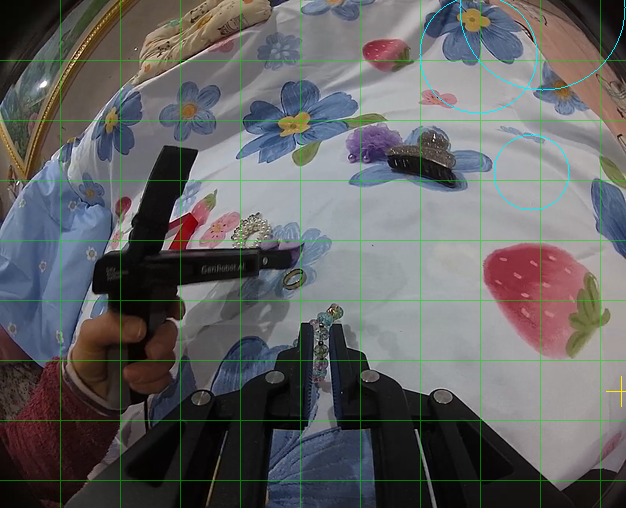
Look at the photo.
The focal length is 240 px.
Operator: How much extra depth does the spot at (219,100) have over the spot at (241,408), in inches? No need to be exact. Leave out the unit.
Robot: 16
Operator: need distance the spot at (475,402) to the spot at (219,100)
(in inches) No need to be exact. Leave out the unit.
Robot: 27
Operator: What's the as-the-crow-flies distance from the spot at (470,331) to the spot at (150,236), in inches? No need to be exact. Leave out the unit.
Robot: 9
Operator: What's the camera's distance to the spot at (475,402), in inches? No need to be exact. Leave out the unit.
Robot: 4
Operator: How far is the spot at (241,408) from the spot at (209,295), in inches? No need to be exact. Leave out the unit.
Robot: 9
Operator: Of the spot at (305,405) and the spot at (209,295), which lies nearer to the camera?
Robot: spot at (305,405)
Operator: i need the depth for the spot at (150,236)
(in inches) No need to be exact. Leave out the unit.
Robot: 5
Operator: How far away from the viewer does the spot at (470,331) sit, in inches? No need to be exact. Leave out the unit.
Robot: 5
